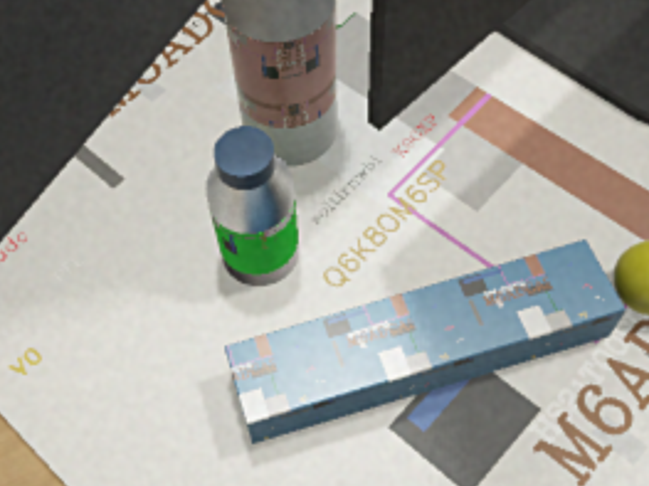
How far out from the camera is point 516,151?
0.572m

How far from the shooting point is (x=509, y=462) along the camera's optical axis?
1.579 ft

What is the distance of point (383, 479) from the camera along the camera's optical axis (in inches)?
18.80

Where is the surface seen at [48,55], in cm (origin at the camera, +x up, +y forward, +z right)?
(10.7, 50.7, -15.7)

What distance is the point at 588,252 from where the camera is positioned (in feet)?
1.636

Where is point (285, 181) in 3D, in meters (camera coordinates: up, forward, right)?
(0.032, 0.471, -0.021)

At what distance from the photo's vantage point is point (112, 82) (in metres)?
0.579

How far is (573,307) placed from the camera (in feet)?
1.588

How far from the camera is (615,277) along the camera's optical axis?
0.506m

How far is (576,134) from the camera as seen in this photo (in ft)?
1.895

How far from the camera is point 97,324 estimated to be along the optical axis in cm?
52.1
